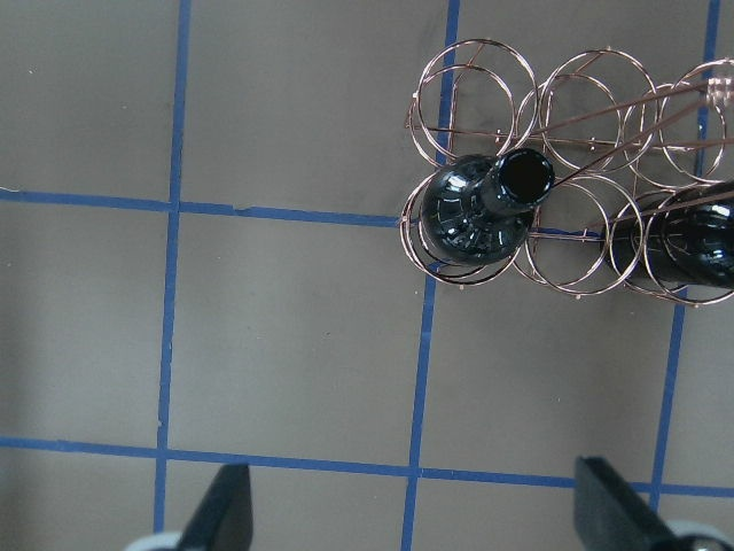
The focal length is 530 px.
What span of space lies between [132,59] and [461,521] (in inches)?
21.18

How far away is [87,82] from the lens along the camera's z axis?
484 millimetres

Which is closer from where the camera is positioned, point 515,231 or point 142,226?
point 515,231

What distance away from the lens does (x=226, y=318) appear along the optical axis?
50.3cm

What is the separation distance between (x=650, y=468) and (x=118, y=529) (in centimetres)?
52.8

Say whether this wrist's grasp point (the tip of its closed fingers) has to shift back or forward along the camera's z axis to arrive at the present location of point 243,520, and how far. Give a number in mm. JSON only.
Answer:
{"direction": "back", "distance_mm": 24}

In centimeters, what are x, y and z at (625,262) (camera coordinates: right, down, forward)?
(20.5, -0.8, 43.1)

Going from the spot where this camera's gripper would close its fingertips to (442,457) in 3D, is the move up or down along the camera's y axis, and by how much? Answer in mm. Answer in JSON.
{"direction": "down", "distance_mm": 120}

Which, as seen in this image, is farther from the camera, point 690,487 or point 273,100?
point 690,487

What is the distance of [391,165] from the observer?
491 mm

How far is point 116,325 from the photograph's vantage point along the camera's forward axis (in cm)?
50.3

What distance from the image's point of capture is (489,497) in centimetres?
51.9

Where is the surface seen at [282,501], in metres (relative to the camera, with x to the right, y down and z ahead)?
(-0.089, 0.225, 0.519)

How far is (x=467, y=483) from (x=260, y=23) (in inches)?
18.71

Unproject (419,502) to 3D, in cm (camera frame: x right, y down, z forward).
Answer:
(4.5, 22.6, 52.0)

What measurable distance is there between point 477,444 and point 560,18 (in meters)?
0.405

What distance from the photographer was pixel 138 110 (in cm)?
48.6

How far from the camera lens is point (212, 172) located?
0.491 metres

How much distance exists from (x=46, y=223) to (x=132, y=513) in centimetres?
29.3

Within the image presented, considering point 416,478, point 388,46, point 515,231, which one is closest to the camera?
point 515,231

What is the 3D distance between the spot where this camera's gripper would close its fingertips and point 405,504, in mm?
398

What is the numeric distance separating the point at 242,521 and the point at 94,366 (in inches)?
17.32

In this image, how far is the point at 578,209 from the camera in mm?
495

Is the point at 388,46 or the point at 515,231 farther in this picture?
the point at 388,46

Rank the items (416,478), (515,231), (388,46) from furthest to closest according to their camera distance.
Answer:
(416,478), (388,46), (515,231)

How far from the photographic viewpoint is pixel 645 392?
51.0 centimetres

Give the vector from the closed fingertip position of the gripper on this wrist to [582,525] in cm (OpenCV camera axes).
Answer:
(4.5, 0.7, -1.9)
